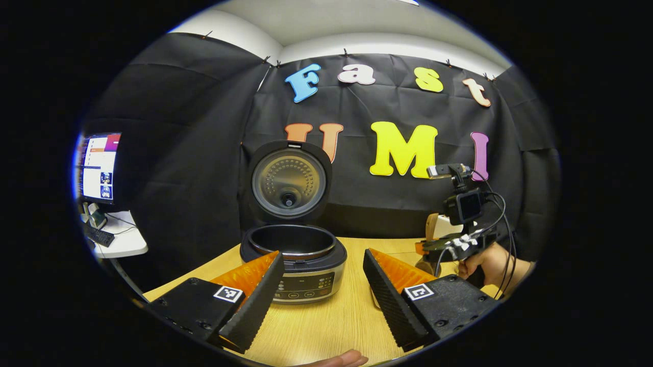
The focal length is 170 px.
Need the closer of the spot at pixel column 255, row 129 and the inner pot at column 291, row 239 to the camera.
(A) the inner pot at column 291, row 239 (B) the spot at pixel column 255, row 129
(A)
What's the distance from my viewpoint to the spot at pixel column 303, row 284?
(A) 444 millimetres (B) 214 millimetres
(B)
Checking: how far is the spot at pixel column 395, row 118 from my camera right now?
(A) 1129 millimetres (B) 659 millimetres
(B)
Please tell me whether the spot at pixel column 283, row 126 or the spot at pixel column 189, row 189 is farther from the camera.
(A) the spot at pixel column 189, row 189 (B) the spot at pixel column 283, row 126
(B)
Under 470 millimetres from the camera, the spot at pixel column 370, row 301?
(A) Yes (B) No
(A)
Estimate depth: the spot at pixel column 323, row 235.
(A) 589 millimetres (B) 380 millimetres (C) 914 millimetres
(B)
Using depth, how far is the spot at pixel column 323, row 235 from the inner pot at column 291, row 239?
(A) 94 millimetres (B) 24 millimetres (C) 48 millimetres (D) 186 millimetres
(A)
